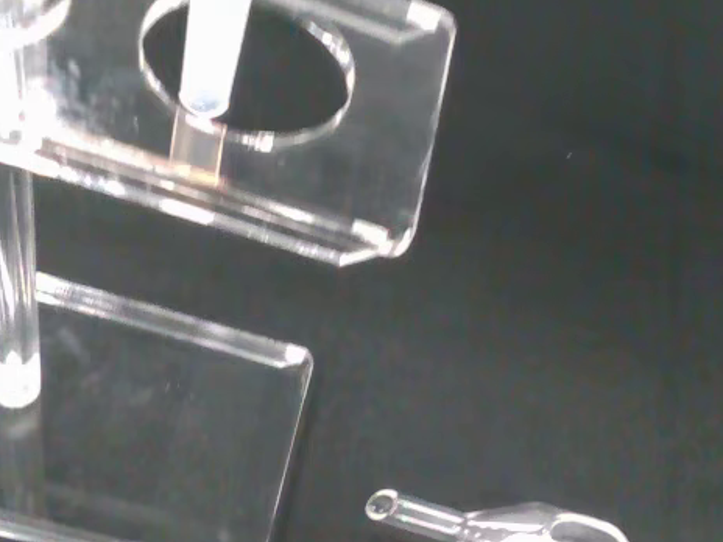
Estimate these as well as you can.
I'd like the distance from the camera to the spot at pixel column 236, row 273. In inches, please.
about 15.8 in

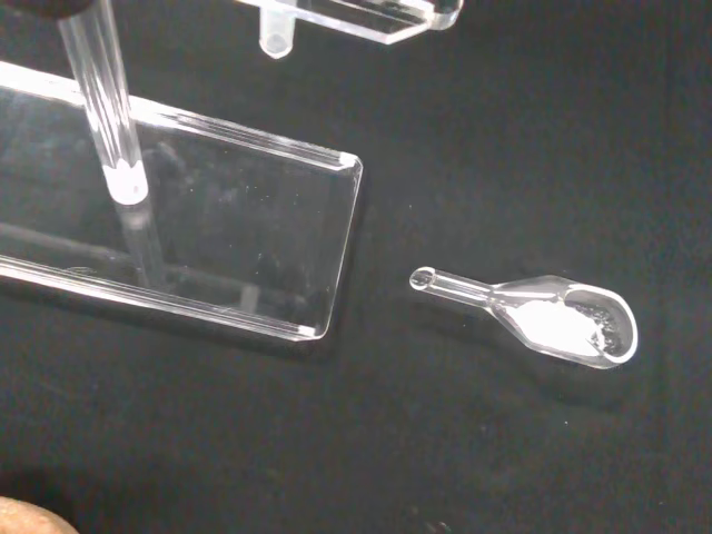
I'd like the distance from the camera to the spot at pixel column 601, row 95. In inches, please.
about 15.1 in

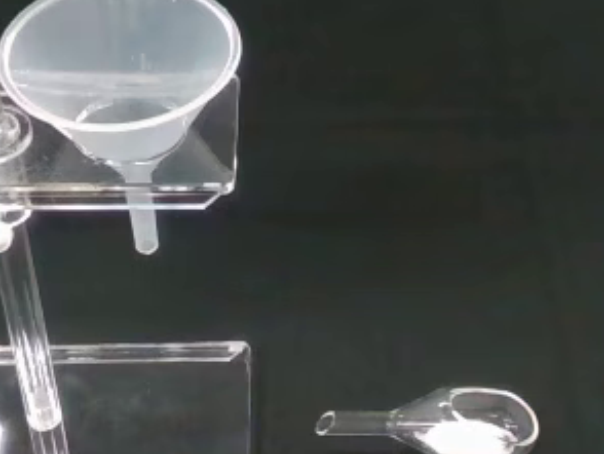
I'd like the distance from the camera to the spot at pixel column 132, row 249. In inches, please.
about 28.1 in

